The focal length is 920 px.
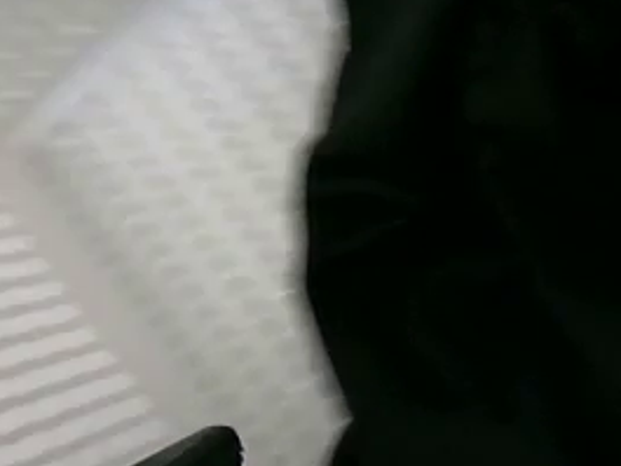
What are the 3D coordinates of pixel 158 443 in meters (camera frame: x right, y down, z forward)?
(-0.051, 0.072, 0.322)

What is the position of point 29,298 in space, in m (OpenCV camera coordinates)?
(-0.092, 0.023, 0.330)

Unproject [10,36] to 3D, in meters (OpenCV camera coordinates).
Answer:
(-0.100, -0.066, 0.353)

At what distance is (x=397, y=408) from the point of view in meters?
0.278

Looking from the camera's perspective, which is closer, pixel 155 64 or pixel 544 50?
pixel 544 50

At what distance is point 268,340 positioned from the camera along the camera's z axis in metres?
0.336

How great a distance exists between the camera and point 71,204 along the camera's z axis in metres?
0.357

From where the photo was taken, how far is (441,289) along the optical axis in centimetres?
28.3

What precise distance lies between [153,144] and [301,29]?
0.069 metres

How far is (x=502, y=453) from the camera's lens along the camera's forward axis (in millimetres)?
264

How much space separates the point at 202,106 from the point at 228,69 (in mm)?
16

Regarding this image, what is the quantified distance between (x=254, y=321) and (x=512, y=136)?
5.25 inches

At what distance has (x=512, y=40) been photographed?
0.238 metres

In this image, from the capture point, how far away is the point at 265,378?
13.21 inches

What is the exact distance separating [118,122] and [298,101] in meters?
0.071

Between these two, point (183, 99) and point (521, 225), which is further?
point (183, 99)

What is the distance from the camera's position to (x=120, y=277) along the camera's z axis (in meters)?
0.350

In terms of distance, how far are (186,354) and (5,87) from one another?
0.113 m

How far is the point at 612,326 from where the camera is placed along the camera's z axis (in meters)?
0.239

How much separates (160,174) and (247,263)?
1.85 inches
